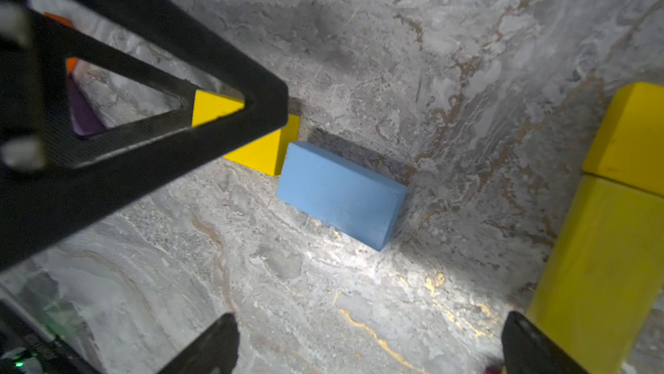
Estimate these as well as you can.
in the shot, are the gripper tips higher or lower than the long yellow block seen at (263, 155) lower
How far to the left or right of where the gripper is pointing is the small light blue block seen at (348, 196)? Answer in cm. left by 1.2
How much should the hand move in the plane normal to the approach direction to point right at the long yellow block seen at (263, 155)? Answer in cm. left by 5.6 / up by 3.3
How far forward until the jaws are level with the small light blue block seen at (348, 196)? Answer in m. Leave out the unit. 0.046
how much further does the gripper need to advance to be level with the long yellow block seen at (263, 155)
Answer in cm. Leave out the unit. 6.4
